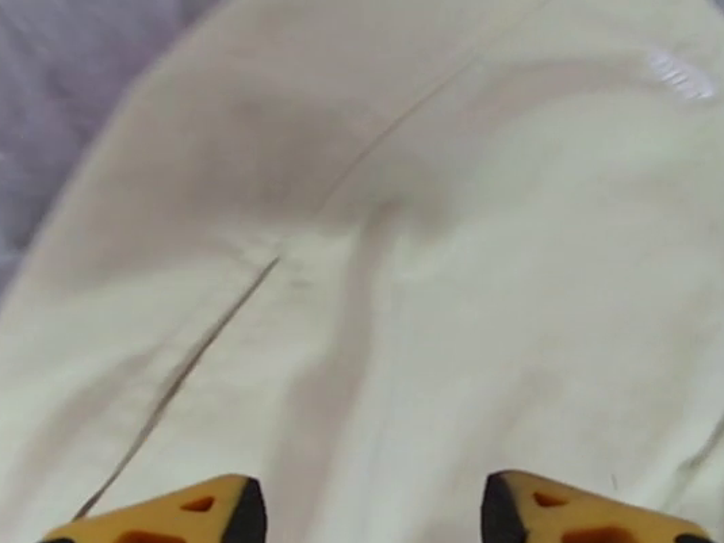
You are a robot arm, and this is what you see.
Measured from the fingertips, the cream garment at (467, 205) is 10.8 cm away.
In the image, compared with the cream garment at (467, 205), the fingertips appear lower.
